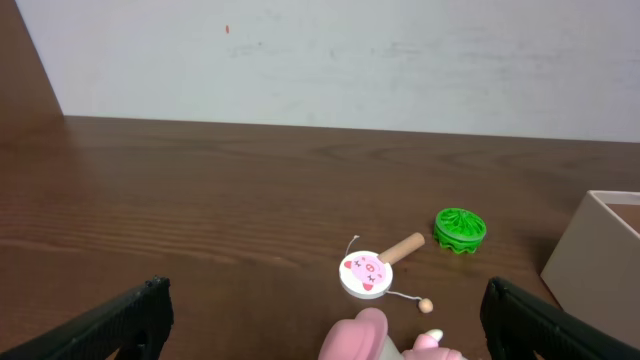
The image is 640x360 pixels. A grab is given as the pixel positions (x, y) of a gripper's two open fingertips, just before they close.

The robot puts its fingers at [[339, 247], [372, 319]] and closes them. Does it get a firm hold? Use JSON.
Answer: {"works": true}

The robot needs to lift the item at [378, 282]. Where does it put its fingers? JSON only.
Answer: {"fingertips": [[378, 239], [408, 282]]}

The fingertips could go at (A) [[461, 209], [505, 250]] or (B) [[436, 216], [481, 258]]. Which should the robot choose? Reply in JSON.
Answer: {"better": "B", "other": "slips"}

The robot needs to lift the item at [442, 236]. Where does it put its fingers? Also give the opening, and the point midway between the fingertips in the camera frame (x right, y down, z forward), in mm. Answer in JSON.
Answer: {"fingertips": [[424, 224], [492, 247]], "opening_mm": 73, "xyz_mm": [147, 60, 356]}

